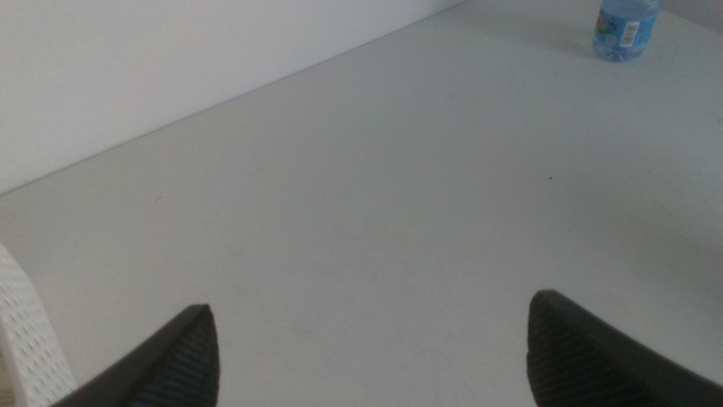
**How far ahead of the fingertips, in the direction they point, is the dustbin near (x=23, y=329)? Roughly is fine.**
Approx. 22cm

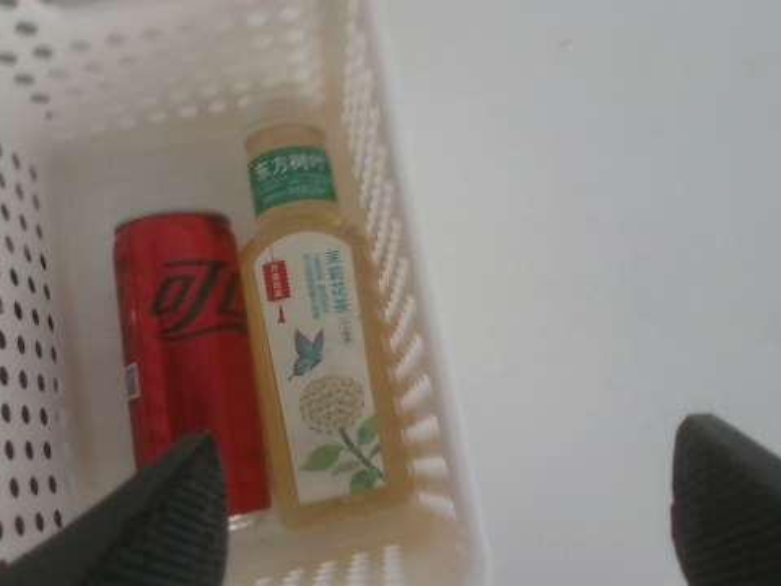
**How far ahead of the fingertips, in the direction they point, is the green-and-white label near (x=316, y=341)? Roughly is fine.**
Approx. 18cm

